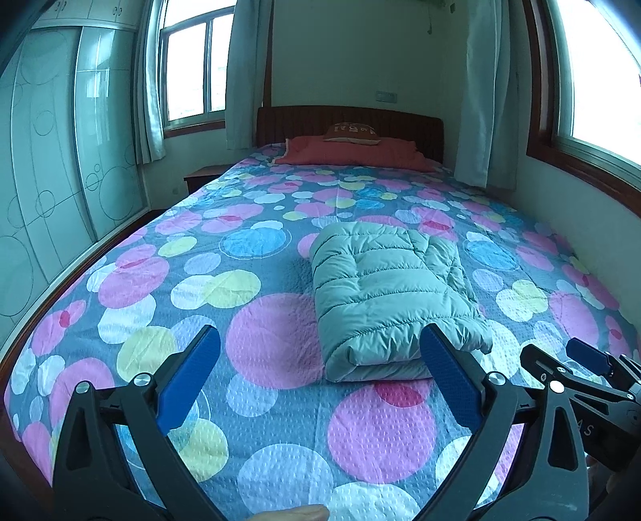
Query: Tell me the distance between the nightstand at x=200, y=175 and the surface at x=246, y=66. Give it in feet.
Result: 3.0 ft.
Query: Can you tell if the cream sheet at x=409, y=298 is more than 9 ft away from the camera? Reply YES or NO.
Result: Not in view.
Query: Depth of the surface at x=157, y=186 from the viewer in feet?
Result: 6.6 ft.
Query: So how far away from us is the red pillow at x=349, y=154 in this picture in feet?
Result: 4.5 ft.
